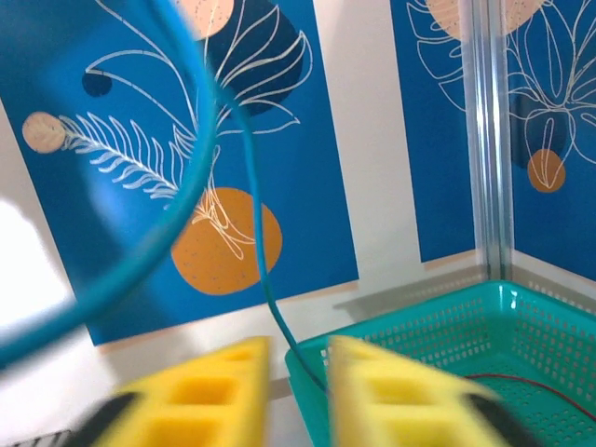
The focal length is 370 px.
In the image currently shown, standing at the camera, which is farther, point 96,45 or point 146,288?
point 146,288

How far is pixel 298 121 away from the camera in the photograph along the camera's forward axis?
1.696ft

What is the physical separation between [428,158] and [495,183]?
0.112 metres

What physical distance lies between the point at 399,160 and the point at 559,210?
220 millimetres

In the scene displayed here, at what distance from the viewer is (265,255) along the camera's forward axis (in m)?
0.551

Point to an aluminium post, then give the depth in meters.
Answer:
[489,140], 0.548 meters

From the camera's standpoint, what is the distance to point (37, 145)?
46.8 centimetres

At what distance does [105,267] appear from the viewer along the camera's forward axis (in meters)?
0.515

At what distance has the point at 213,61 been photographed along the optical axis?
0.482 meters

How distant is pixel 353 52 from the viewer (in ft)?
1.670

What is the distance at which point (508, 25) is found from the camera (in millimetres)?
491

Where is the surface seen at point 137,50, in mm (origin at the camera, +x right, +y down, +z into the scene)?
(-203, -221, 464)

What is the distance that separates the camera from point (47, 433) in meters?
0.558

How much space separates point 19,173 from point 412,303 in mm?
608

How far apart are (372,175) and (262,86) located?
205 millimetres

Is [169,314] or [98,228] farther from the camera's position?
[169,314]

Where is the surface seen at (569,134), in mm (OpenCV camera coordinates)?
(333, -108, 441)

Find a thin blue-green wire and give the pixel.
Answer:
(263, 270)
